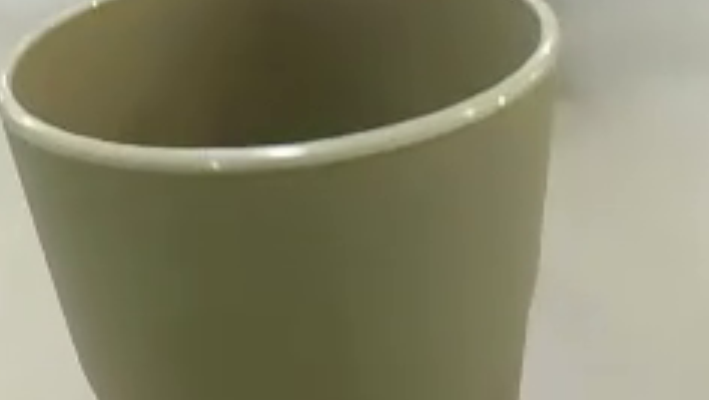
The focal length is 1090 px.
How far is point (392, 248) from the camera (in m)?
0.144
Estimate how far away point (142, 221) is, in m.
0.143
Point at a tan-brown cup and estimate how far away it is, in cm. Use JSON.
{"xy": [283, 154], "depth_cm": 13.4}
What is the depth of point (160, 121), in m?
0.209
